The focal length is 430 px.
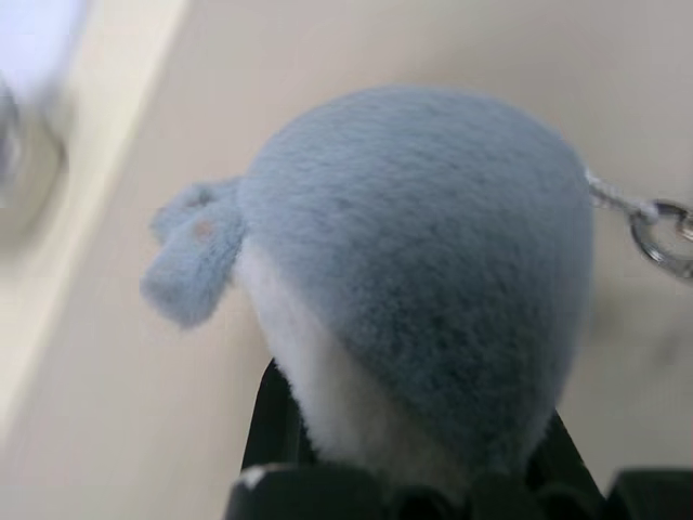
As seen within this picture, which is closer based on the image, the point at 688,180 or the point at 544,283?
the point at 544,283

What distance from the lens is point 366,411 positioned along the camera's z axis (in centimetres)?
6.6

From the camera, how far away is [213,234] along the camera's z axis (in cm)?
7.4

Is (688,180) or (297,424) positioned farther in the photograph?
(688,180)

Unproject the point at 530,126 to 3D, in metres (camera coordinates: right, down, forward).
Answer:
(0.032, -0.023, 0.073)

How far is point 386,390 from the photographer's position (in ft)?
0.216

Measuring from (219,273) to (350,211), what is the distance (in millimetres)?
27

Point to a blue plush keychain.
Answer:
(422, 272)

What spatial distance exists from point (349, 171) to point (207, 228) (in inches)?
1.12

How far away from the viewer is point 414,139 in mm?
64

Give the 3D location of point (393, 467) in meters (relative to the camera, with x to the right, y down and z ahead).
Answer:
(0.007, 0.032, 0.067)

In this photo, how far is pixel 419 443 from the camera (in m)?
0.067

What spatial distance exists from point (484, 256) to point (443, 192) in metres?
0.012

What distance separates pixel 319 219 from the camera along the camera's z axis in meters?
0.065

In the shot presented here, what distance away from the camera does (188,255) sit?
0.076m

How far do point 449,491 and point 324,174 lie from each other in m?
0.053

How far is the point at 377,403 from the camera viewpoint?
6.6 cm
